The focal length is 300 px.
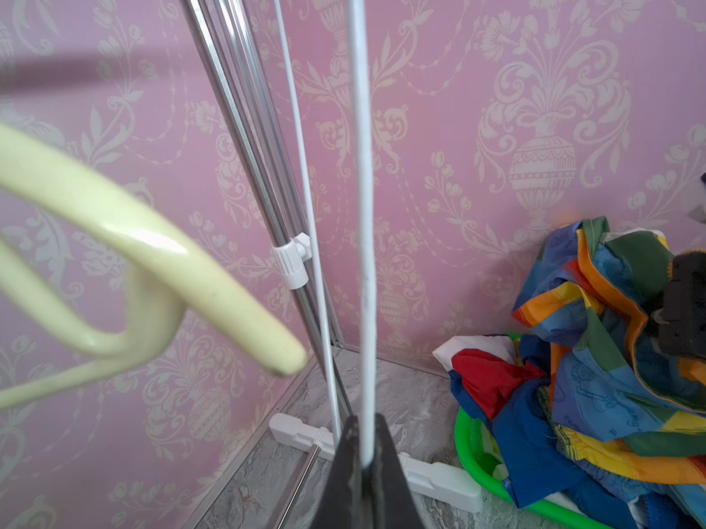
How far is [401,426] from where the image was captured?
56.3 cm

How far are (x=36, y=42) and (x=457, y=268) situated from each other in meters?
0.627

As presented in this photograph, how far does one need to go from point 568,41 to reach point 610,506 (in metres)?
0.487

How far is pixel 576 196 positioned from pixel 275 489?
2.132ft

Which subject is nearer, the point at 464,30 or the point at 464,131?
the point at 464,30

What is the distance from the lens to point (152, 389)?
474 millimetres

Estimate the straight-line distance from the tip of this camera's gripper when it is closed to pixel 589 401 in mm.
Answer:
293

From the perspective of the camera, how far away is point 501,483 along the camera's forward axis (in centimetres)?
38.3

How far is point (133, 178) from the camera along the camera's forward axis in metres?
0.427

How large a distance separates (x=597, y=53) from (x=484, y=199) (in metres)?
0.202

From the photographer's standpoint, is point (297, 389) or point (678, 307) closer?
point (678, 307)

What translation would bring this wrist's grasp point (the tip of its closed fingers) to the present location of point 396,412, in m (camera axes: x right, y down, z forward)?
(0.083, 0.225, 0.494)

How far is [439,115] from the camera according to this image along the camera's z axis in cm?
43.3

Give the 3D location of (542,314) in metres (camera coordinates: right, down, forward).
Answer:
(0.201, 0.049, 0.306)

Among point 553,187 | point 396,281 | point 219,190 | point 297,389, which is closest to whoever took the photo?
point 553,187

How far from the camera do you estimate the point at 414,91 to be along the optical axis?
1.426ft

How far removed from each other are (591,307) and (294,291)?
299mm

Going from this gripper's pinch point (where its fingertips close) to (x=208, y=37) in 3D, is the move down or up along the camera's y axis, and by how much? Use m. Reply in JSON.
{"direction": "up", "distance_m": 0.221}

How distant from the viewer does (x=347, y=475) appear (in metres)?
0.070

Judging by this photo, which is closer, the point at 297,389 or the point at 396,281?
the point at 396,281

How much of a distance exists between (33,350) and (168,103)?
0.346 meters

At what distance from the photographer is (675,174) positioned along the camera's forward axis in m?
0.333

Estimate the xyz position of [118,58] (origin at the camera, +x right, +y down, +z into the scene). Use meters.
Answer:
(-0.306, -0.254, 0.400)

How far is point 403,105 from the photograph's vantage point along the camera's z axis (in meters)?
0.453

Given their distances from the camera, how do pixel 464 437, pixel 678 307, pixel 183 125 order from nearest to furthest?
1. pixel 678 307
2. pixel 464 437
3. pixel 183 125

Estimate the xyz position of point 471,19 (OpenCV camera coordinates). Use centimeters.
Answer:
(14.9, -28.7, 36.1)

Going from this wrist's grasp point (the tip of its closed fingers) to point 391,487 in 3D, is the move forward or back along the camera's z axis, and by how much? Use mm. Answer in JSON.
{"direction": "back", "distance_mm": 30}
